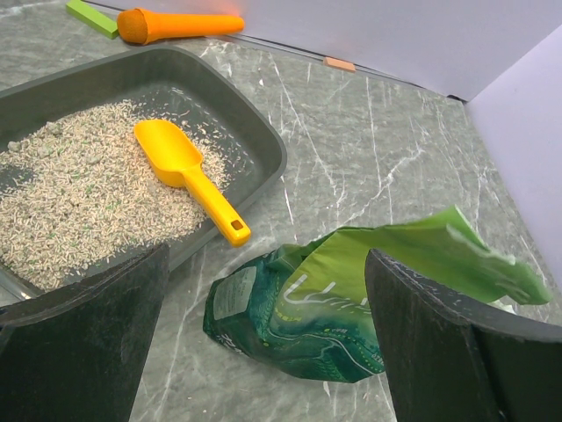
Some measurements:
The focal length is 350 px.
To end up at the litter box at (x=167, y=79), should the green bag at (x=291, y=311) be nudged left or right?
left
Compared to the green bag at (x=291, y=311), which way vertically is the litter box at (x=167, y=79) in the image, down or up?
up
Assess: does a 0.9 m forward motion of the gripper take the fingertips past the litter box at (x=167, y=79)?
yep
